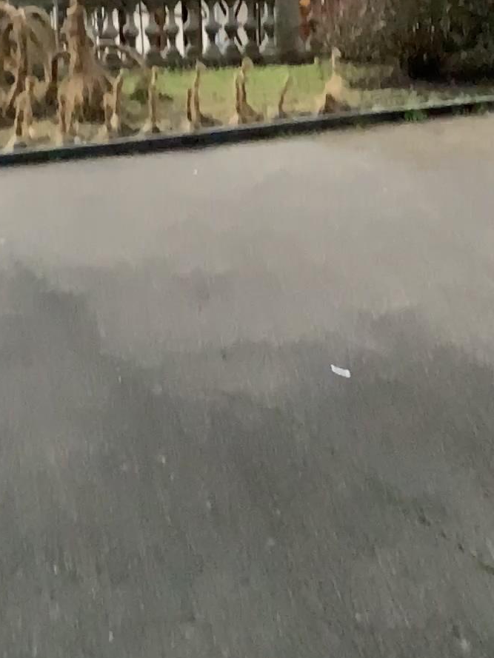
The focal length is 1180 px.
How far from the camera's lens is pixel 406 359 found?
4300mm

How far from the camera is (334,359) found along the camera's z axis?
14.2 feet

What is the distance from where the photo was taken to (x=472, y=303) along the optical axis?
4908mm

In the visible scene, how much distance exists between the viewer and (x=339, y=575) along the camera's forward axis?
2.88 m

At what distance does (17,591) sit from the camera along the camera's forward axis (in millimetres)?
2827

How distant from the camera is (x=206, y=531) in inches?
122

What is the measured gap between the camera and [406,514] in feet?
10.4

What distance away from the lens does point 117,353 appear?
444cm
